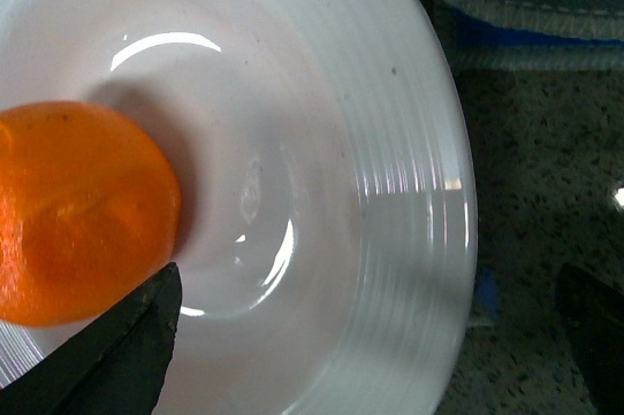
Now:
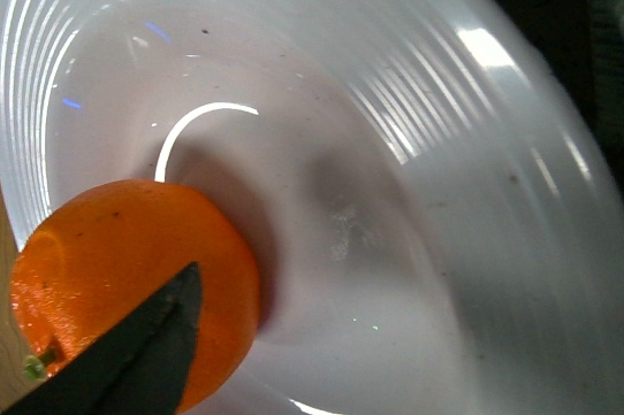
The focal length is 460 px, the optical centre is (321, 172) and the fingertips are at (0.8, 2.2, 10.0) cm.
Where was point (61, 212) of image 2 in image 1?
[8, 110]
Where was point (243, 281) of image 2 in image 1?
[168, 194]
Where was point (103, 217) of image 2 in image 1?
[52, 117]
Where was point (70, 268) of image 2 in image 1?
[18, 150]
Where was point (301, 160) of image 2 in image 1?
[234, 98]
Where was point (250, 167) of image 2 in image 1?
[186, 107]
